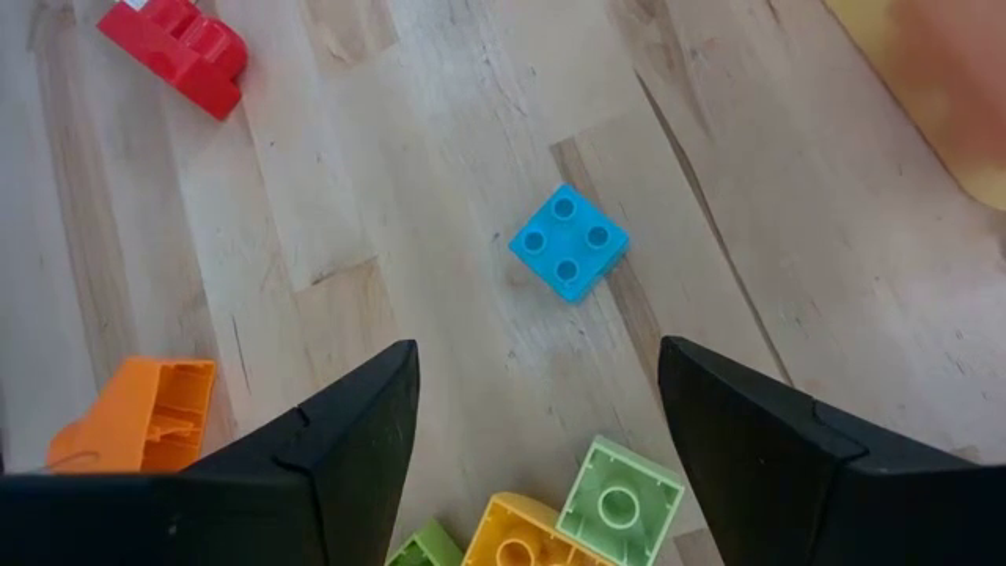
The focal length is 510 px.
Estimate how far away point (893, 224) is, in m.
0.177
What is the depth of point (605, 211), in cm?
20.4
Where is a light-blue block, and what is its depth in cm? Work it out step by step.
Position in the image: (571, 244)
Edges: (536, 213), (605, 275)
Span in the image = sqrt((605 - 536)^2 + (275 - 213)^2) = 93 px
True span: about 3.4 cm
Distance from the camera = focal length * true span / span in the image = 510 * 3.4 / 93 = 18.6 cm
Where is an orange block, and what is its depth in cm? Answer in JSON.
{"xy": [137, 433], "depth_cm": 20.8}
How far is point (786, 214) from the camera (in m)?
0.187
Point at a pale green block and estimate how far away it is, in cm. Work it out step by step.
Position in the image: (626, 494)
Edges: (576, 483), (667, 529)
Span in the image = sqrt((667 - 576)^2 + (529 - 483)^2) = 102 px
True span: about 3.1 cm
Distance from the camera = focal length * true span / span in the image = 510 * 3.1 / 102 = 15.5 cm
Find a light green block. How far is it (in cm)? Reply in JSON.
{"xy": [431, 541], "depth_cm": 18.5}
